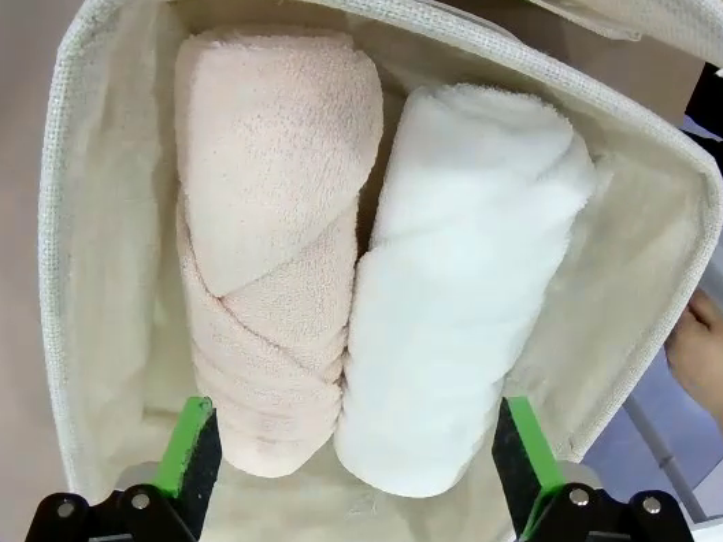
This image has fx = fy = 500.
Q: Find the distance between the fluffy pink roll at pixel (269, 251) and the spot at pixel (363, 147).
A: About 4.8 centimeters apart.
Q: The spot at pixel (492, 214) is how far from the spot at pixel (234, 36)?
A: The distance is about 10.0 centimeters.
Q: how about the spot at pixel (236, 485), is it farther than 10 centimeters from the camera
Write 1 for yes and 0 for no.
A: 1
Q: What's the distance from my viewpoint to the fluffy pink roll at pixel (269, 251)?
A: Estimated at 17.0 centimeters.
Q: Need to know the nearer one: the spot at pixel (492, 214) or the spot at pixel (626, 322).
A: It's the spot at pixel (492, 214).
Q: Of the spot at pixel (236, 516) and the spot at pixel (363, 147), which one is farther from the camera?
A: That's the spot at pixel (236, 516).
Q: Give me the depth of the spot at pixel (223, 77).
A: About 14.0 centimeters from the camera.
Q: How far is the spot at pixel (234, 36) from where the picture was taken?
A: It's 14.1 centimeters away.
